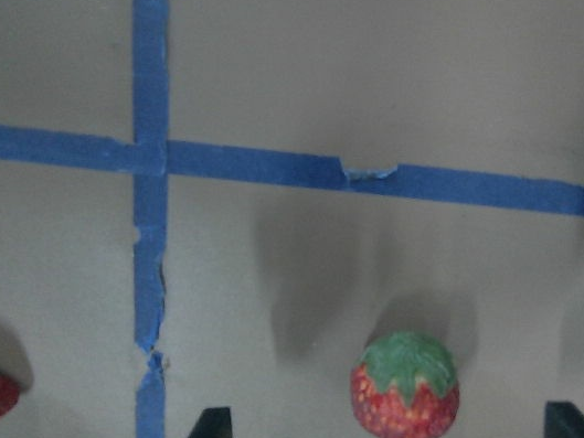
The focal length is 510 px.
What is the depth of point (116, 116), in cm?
14.2
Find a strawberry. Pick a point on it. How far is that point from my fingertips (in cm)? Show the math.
Where the fingertips would meet: at (385, 416), depth ≈ 16.0 cm
Strawberry: at (404, 387), depth ≈ 14.5 cm
Ahead = object depth − fingertip depth = 14.5 − 16.0 = -1.5 cm
Right of the fingertips ≈ 0.4 cm
Down from the fingertips ≈ -1.4 cm
Distance = √(ahead² + right² + down²) = √((-1.5)² + 0.4² + (-1.4)²) = 2.1 cm
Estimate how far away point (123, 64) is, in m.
0.138
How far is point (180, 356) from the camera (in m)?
0.164
